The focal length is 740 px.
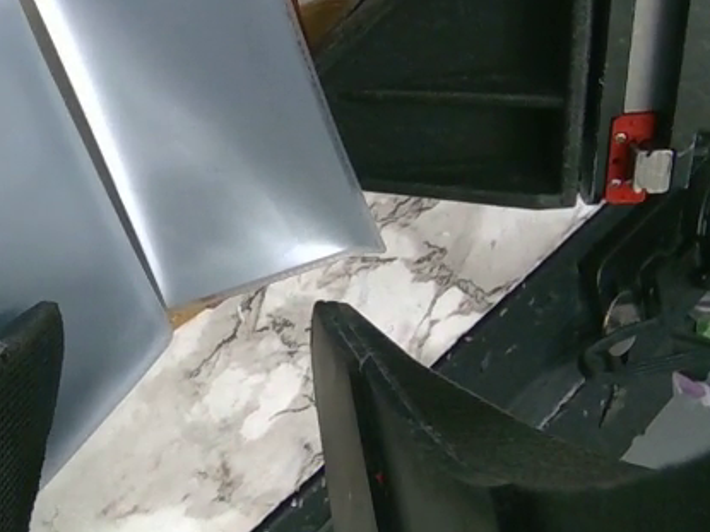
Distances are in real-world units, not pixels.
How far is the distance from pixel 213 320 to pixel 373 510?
0.12 meters

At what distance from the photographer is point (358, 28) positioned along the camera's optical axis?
16.3 cm

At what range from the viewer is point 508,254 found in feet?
0.99

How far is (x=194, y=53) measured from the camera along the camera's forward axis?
153mm

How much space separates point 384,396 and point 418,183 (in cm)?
8.9

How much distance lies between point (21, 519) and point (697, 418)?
412mm

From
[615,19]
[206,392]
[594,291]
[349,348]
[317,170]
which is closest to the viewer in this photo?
[349,348]

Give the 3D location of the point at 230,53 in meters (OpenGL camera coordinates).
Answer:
(-0.027, 0.045, -0.153)

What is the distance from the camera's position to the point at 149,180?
0.544 feet

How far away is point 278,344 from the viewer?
8.95 inches

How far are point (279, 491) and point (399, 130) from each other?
0.13 meters

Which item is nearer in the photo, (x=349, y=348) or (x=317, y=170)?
(x=349, y=348)

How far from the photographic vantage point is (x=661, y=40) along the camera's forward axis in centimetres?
14.9

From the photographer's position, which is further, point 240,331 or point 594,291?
point 594,291

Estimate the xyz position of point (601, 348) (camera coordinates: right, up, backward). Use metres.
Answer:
(0.104, -0.035, -0.348)

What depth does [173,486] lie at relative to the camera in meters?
0.21

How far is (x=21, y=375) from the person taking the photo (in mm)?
109

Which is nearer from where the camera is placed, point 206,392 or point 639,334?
point 206,392

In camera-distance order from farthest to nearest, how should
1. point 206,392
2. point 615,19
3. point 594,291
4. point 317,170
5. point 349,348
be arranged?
point 594,291, point 206,392, point 317,170, point 615,19, point 349,348

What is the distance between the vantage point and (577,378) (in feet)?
1.16

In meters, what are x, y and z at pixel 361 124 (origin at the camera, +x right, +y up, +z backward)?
(0.001, 0.034, -0.177)

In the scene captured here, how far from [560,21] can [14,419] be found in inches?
5.10

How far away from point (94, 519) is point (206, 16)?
13.4 centimetres
